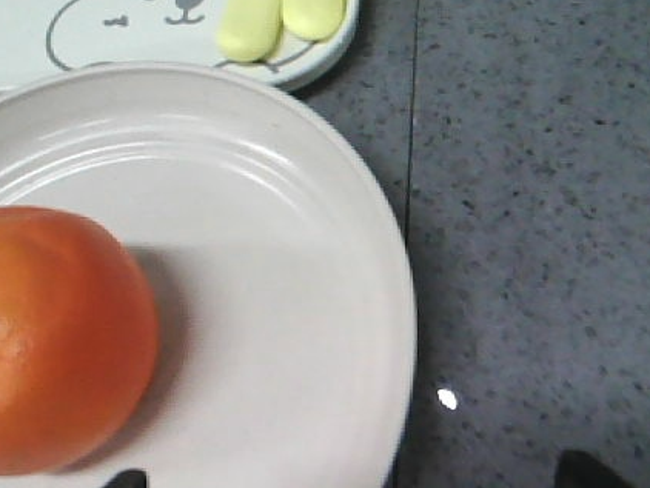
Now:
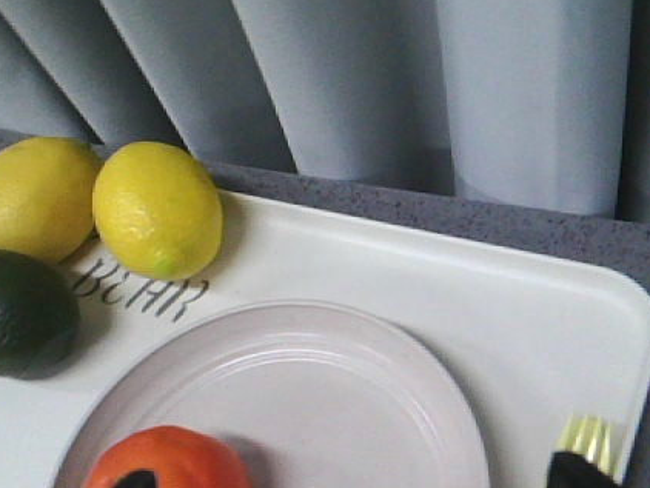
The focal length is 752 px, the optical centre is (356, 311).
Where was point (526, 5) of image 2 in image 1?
out of view
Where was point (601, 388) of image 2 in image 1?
out of view
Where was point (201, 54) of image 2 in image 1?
out of view
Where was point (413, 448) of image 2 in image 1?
out of view
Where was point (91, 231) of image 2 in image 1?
out of view
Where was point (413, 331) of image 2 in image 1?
out of view
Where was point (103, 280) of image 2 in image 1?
out of view
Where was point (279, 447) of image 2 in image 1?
out of view
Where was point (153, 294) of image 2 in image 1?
out of view
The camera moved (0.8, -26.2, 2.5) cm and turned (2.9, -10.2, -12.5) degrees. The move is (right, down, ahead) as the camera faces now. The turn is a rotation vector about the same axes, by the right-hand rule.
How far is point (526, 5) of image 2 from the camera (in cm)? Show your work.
Match in image 1: out of view, so can't triangulate
Depth by eye ≈ 29.4 cm
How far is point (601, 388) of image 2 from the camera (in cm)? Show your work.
Match in image 1: out of view, so can't triangulate
Depth by eye ≈ 32.8 cm
